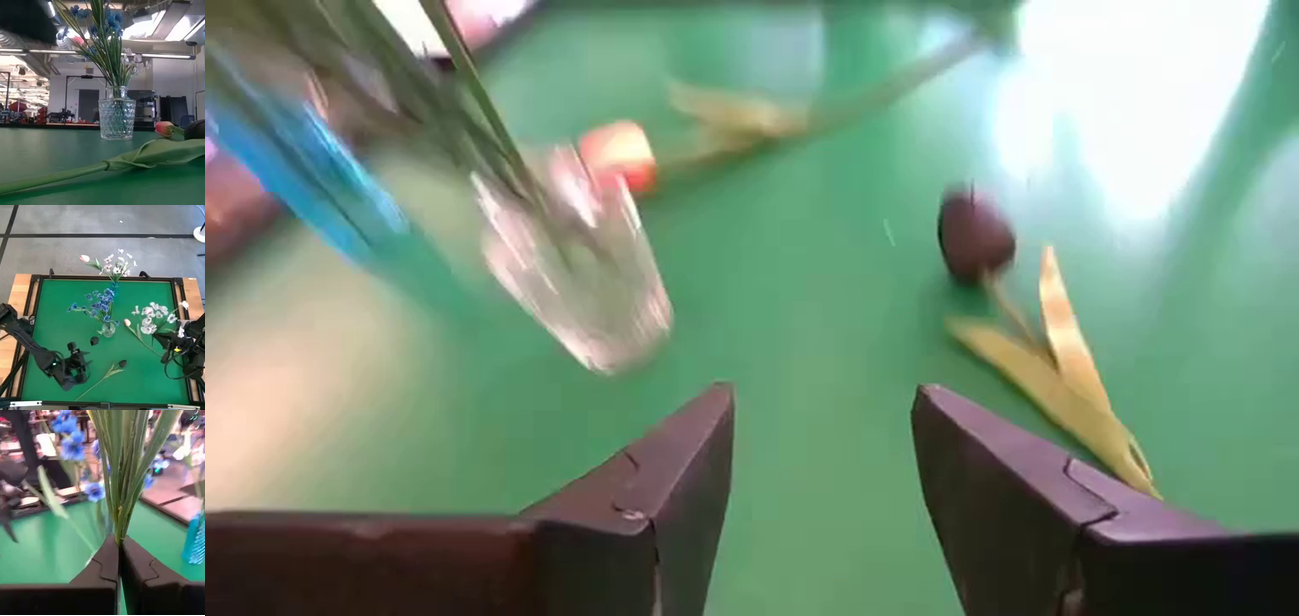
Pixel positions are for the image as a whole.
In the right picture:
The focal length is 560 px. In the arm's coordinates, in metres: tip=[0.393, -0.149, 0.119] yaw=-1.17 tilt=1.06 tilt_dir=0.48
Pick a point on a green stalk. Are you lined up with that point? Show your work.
Green stalk: at (1010, 310)
Going straight down, the gripper lands at: (835, 588)
Offset right in the picture ≈ 0.098 m
Offset up in the picture ≈ 0.124 m
Picture right, in the arm's axes = (cos(yaw), sin(yaw)) = (cos(-1.17), sin(-1.17)) = (0.390, -0.921)
Picture up, in the arm's axes = (-sin(yaw), cos(yaw)) = (0.921, 0.390)
Move = offset right × picture right + offset up × picture up = 0.098 × (0.390, -0.921) + 0.124 × (0.921, 0.390) = (0.152, -0.042) m
Target = tip + move = (0.393, -0.149) + (0.152, -0.042) = (0.545, -0.191) m
Distance to move = √(0.152² + (-0.042)²) = 0.158 m
Lined up (within 0.02 m)? 0.158 ≥ 0.02, so no
